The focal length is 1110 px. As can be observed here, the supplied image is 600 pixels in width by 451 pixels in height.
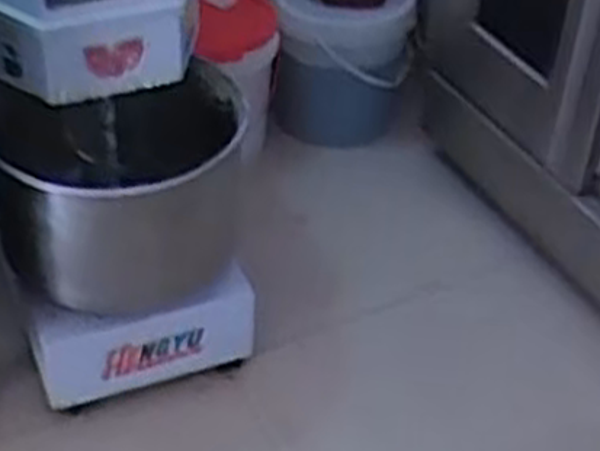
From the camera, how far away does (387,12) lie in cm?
222.5

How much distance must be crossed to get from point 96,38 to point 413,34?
0.787m

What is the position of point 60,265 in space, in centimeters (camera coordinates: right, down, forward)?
(-37.5, 6.2, 171.2)

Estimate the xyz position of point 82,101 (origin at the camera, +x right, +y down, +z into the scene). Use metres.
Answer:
(-0.339, -0.193, 1.700)

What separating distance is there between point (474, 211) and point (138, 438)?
828mm

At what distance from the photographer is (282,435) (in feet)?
6.517

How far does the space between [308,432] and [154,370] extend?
0.307 meters

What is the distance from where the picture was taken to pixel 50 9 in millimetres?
1600

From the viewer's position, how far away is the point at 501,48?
2.182m

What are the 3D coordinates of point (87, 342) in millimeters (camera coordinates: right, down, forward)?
(-354, 195, 1830)

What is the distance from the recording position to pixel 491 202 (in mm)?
2318

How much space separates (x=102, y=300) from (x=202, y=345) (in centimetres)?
22.3

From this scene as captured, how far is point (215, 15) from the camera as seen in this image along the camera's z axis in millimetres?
2449

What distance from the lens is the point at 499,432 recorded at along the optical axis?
197.2cm

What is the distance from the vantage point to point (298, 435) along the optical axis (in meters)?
1.994

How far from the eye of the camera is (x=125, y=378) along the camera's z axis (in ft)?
6.157
